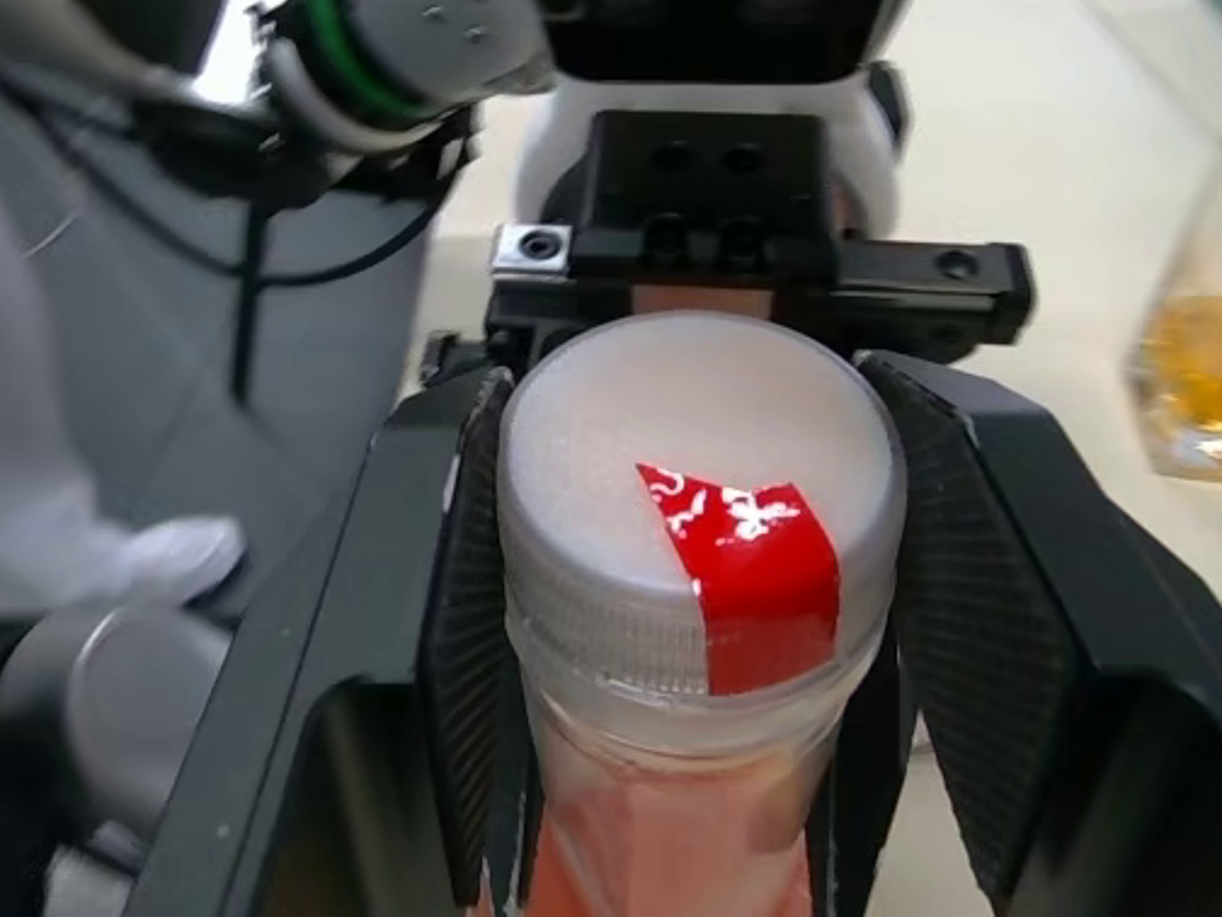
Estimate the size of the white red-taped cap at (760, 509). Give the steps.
Physical size: about 3.4 cm
Endpoints: (500, 509), (903, 509)
Apparent size = 903 - 500 = 403 px
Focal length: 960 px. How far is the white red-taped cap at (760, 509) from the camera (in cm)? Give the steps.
Depth = focal length * physical size / apparent size = 960 * 3.4 / 403 = 8.1 cm
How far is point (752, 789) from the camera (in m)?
0.089
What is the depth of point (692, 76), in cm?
12.6
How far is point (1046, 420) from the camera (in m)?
0.074
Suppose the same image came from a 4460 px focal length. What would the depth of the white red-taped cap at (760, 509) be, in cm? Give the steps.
Depth = focal length * physical size / apparent size = 4460 * 3.4 / 403 = 37.6 cm
